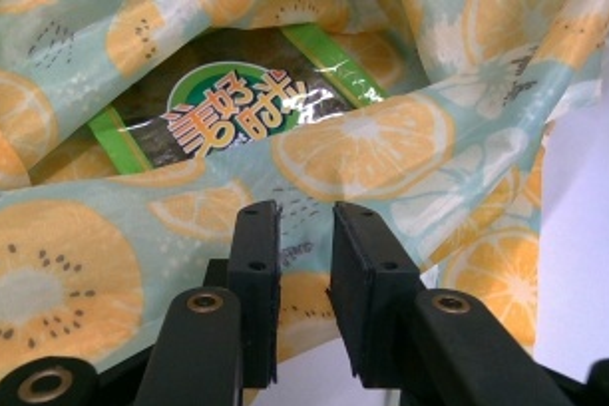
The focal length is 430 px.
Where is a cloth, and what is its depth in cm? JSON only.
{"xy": [28, 253], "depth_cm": 8.6}
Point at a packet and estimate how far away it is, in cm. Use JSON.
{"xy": [249, 84], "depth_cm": 17.0}
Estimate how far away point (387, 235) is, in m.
0.09
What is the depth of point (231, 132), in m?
0.16
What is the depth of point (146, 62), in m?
0.15
